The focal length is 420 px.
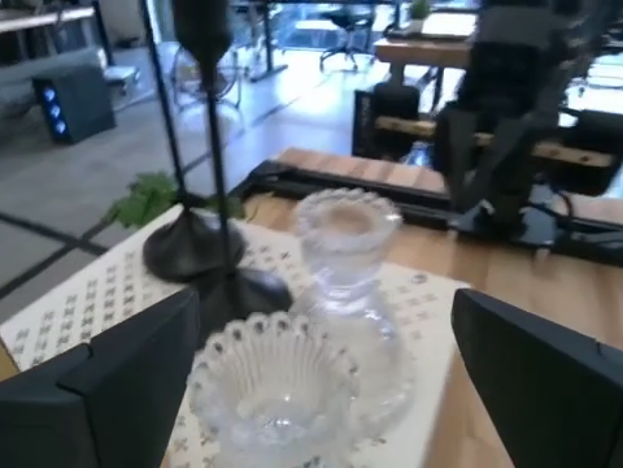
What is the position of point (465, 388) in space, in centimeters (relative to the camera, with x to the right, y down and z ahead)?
(14.0, 14.1, 38.8)

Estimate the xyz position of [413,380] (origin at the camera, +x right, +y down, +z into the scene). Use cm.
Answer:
(4.8, 7.0, 20.3)

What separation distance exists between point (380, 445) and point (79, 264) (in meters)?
2.141

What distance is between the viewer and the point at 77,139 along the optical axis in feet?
11.151

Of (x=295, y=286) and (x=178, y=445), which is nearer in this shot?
(x=178, y=445)

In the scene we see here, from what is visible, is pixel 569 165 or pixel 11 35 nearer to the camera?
pixel 569 165

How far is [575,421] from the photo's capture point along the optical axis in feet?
0.228

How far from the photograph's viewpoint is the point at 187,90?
382.7cm

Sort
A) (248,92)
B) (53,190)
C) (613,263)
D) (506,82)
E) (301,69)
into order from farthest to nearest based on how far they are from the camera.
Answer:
(301,69) → (248,92) → (53,190) → (613,263) → (506,82)

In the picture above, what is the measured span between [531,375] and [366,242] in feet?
0.259

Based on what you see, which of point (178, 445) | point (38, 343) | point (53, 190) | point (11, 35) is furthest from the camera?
point (11, 35)

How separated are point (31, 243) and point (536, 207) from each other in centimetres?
237.8

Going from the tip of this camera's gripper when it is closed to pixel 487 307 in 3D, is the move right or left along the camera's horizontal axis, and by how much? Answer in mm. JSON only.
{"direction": "right", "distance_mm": 34}

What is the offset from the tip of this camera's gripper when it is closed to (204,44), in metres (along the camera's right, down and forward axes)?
(-0.045, -0.091, 0.046)

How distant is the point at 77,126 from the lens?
3.373 metres

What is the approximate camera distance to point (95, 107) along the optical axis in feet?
11.457

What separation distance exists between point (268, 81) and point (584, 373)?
15.936 feet

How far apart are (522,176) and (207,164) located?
2.776 m

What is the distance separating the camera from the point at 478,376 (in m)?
0.097

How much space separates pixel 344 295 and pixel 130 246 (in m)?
0.191

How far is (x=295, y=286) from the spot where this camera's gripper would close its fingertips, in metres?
0.150

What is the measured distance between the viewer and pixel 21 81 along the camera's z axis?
10.401 feet

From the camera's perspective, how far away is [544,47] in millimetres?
286

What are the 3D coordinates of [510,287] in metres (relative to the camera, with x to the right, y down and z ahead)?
(0.233, 0.064, 0.503)

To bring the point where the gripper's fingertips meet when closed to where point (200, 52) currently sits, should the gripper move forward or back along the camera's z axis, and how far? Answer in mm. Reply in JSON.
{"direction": "forward", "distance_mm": 48}

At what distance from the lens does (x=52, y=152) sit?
3183 mm
